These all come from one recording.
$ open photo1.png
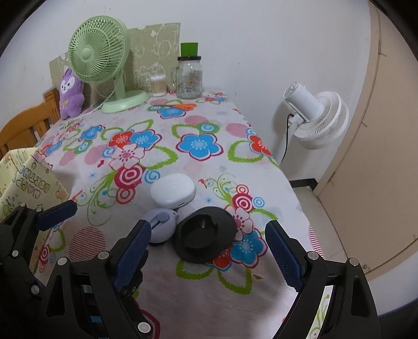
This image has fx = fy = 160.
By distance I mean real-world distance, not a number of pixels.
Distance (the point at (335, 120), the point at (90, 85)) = 95.1 cm
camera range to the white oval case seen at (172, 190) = 18.4 cm
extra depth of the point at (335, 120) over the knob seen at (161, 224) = 24.8 cm
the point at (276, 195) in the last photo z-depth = 20.8 cm
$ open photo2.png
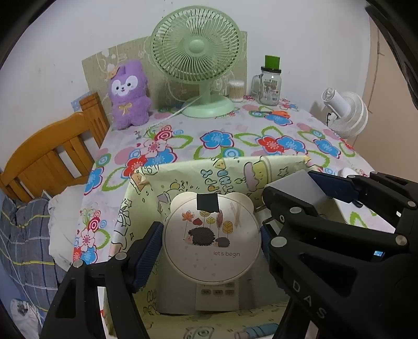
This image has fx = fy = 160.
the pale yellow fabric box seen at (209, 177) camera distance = 16.7 cm
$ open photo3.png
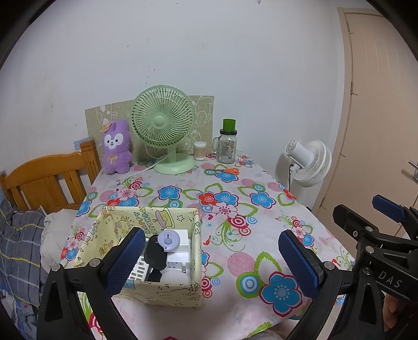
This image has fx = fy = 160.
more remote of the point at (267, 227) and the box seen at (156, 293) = the point at (267, 227)
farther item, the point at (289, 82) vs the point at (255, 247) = the point at (289, 82)
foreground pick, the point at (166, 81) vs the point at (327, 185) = the point at (166, 81)
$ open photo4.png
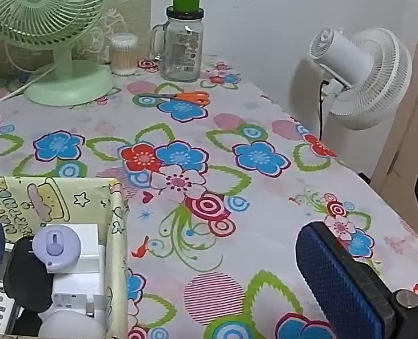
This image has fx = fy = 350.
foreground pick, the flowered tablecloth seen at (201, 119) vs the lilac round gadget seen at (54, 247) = the lilac round gadget
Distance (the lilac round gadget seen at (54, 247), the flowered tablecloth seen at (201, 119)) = 37.0 cm
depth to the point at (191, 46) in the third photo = 50.2 cm
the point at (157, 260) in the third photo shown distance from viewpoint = 24.7 cm
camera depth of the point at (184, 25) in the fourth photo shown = 61.8 cm
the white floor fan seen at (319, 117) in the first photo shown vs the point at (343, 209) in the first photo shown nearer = the white floor fan seen at (319, 117) in the first photo shown
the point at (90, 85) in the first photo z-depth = 44.6 cm
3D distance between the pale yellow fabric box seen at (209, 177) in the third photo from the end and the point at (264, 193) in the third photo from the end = 6.3 cm
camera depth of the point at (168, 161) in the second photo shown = 31.6 cm
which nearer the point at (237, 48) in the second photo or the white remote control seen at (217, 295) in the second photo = the white remote control seen at (217, 295) in the second photo
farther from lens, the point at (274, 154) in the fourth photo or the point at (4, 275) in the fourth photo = the point at (274, 154) in the fourth photo
